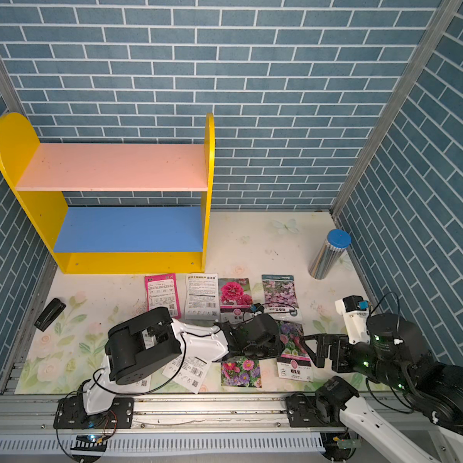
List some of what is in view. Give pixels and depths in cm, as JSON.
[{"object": "steel bottle blue cap", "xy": [331, 250], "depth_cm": 90.1}]
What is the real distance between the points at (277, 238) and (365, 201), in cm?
35.0
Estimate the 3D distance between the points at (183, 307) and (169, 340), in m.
0.433
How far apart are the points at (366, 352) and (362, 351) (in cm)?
0.7
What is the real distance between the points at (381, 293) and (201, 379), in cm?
69.2
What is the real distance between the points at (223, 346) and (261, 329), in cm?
10.1
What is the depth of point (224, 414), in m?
0.771
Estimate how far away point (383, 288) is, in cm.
98.1
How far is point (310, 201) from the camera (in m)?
1.252
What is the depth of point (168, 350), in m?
0.478
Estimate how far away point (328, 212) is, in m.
1.265
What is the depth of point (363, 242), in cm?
109.3
